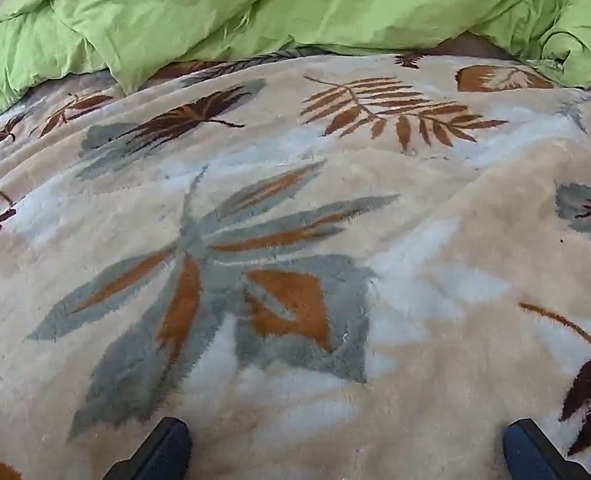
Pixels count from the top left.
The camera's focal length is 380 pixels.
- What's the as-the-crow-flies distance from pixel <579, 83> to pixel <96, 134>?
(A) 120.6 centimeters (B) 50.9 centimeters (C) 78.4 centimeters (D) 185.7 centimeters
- B
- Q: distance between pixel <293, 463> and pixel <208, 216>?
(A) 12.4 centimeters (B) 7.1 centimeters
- A
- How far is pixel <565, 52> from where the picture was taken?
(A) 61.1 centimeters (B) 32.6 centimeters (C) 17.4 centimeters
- B
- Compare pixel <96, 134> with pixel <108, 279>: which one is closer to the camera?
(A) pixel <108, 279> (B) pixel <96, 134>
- A
